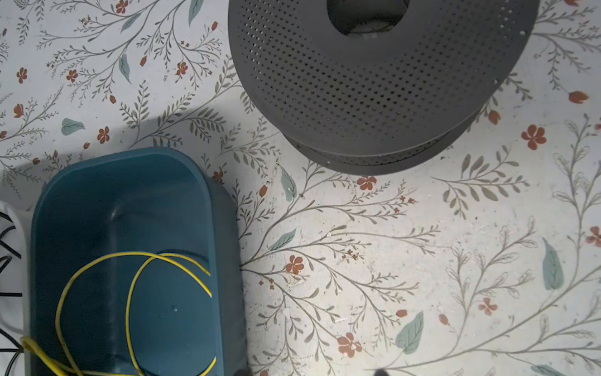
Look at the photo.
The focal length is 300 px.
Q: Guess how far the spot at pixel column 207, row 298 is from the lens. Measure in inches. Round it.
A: 11in
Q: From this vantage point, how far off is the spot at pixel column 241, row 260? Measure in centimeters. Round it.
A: 27cm
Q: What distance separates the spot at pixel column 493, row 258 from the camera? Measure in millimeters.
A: 221mm
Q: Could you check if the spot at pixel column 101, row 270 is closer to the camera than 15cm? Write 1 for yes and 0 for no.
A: 0
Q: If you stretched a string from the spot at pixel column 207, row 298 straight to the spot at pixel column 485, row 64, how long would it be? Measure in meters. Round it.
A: 0.27m
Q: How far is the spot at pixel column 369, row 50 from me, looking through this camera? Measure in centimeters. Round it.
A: 20cm
